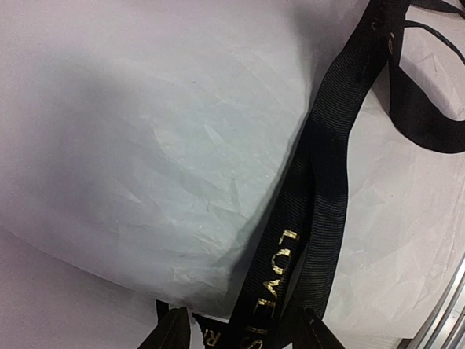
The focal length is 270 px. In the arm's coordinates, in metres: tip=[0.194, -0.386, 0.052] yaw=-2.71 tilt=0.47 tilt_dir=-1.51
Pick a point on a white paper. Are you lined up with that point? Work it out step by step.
White paper: at (152, 117)
Going straight down, the gripper lands at: (245, 319)
Offset right in the picture ≈ -0.033 m
Offset up in the picture ≈ 0.075 m
Picture right, in the arm's axes = (cos(yaw), sin(yaw)) = (cos(-2.71), sin(-2.71)) = (-0.908, -0.418)
Picture up, in the arm's axes = (-sin(yaw), cos(yaw)) = (0.418, -0.908)
Move = offset right × picture right + offset up × picture up = -0.033 × (-0.908, -0.418) + 0.075 × (0.418, -0.908) = (0.061, -0.054) m
New position = tip + move = (0.194, -0.386) + (0.061, -0.054) = (0.255, -0.440) m
Length of the move = √(0.061² + (-0.054)²) = 0.081 m
Lined up (within 0.02 m)? 0.081 ≥ 0.02, so no
